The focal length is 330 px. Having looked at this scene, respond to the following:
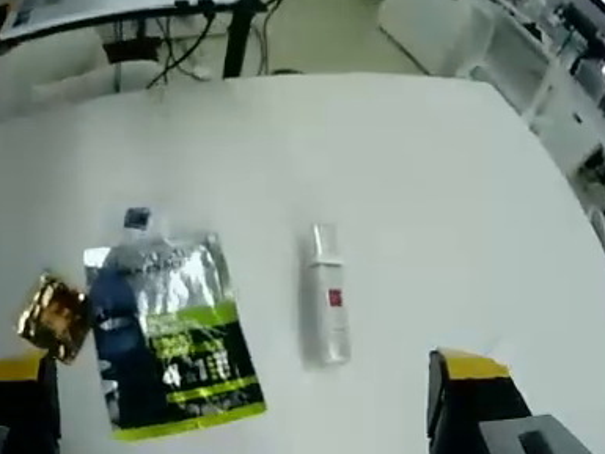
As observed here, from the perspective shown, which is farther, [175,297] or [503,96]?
[503,96]

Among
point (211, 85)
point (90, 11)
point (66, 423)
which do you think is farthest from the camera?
point (211, 85)

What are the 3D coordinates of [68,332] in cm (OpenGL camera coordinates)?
(-17.6, -8.6, -20.2)

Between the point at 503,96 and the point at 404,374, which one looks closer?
the point at 404,374

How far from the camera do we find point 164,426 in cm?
19.7

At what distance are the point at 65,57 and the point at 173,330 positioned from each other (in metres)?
0.900

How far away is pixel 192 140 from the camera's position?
33.6cm

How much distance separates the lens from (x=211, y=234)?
28.5 centimetres

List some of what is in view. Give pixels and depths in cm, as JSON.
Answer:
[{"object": "small white bottle", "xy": [326, 294], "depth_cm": 26.4}, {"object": "white table", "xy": [454, 176], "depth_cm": 45.6}, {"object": "green pouch", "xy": [161, 336], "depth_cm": 22.8}]

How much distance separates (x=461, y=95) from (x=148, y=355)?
0.729 metres

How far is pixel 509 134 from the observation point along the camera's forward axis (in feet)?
2.059

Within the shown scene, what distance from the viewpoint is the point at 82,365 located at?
0.197 metres

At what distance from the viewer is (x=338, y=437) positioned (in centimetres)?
23.6

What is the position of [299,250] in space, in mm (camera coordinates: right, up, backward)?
(-3, -22, -311)

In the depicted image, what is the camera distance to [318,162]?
14.81 inches

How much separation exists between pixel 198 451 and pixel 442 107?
627 mm

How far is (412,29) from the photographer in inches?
82.92

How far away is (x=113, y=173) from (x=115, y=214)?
4.9 cm
